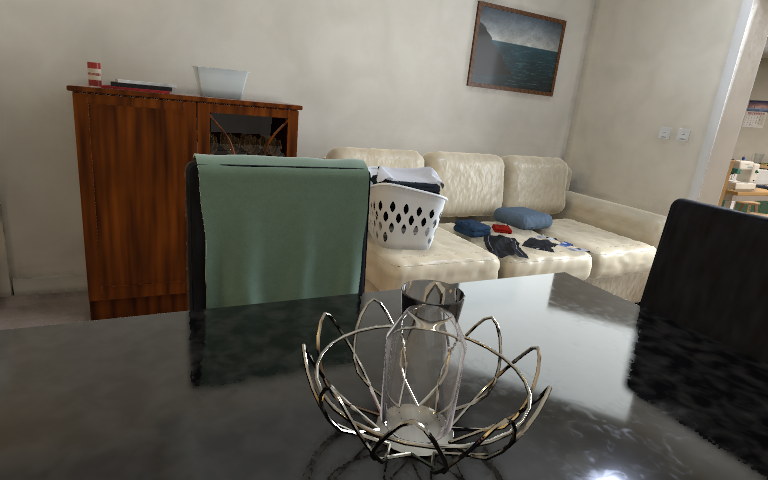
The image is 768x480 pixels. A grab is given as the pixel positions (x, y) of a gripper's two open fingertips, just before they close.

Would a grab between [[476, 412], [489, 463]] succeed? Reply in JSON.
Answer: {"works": false, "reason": "off_balance"}

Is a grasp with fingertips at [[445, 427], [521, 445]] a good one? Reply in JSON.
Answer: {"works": true}

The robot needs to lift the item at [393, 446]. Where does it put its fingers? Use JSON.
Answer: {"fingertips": [[405, 460], [444, 420]]}

